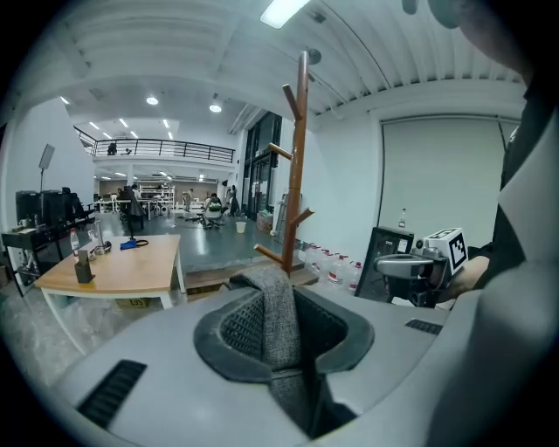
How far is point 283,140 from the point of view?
10.088ft

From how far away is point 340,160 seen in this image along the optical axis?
1919 millimetres

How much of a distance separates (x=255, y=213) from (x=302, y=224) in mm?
2714

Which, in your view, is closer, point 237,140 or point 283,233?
point 283,233

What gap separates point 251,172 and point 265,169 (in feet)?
3.625

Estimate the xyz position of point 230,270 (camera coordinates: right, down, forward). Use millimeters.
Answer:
(-699, 687, 1736)

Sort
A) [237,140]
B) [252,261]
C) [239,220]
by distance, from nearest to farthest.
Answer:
[252,261]
[239,220]
[237,140]

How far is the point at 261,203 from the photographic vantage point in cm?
454.2

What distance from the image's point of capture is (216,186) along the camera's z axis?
7819 mm

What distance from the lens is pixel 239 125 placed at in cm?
541.6

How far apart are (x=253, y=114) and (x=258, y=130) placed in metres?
0.691

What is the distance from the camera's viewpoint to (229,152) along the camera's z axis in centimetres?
618.9

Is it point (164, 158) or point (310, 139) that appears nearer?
point (310, 139)

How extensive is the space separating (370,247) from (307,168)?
6.328ft

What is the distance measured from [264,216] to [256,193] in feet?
5.407

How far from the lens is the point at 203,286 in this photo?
1313 millimetres

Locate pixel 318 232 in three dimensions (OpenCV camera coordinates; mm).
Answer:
(694, 197, 2302)

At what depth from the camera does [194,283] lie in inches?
52.09

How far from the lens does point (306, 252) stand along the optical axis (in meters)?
2.330

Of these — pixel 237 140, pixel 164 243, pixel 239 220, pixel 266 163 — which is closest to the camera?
pixel 164 243

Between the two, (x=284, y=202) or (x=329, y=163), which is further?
(x=284, y=202)

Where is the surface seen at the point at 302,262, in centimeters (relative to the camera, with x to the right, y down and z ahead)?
(42.2, 74.9, 234.1)

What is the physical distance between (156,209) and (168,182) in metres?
2.278
